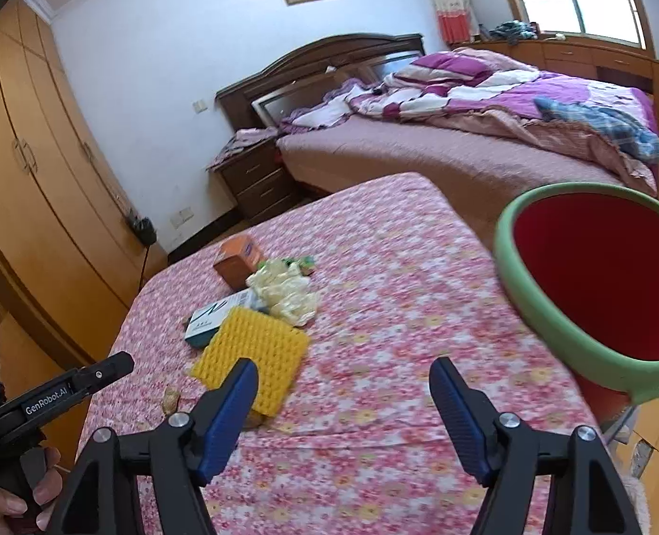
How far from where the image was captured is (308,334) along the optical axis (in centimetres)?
26.0

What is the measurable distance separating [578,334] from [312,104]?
2284 mm

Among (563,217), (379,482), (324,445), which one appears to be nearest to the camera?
(379,482)

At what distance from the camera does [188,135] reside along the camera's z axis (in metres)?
1.783

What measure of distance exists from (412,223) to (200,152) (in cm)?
203.1

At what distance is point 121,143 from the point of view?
1.546 m

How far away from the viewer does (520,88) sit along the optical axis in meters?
1.006

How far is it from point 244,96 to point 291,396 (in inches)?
87.16

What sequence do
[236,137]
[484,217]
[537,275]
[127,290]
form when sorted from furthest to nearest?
[236,137] > [127,290] > [484,217] > [537,275]

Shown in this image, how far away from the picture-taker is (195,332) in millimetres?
295

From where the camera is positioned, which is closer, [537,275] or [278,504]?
[278,504]

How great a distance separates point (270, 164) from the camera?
1.831 metres

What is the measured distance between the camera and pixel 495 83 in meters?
1.171

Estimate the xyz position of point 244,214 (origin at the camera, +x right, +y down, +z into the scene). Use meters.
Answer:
(-0.576, -0.363, 1.908)

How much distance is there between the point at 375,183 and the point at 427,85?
1.433 m

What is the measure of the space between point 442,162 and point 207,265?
66.8 cm

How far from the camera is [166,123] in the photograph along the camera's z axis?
5.475ft

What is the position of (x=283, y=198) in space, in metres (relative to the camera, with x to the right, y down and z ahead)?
(-0.320, -0.477, 1.961)

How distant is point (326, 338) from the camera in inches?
9.79

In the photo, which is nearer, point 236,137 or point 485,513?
point 485,513

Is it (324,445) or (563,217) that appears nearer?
(324,445)

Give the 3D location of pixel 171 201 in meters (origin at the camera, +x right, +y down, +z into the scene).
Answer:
(-1.167, -0.499, 1.898)

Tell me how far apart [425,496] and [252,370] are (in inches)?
4.85
